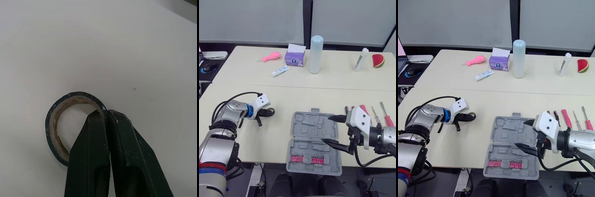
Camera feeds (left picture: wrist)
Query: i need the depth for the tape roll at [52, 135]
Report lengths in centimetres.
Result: roughly 9.1 centimetres
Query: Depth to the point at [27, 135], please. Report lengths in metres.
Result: roughly 0.103 metres
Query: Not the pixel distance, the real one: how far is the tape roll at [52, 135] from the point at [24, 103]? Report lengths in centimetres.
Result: roughly 3.5 centimetres
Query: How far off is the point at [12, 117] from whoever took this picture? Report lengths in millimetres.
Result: roughly 106 millimetres
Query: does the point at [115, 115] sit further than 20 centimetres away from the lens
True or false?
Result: false
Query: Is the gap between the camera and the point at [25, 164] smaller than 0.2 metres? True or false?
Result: true
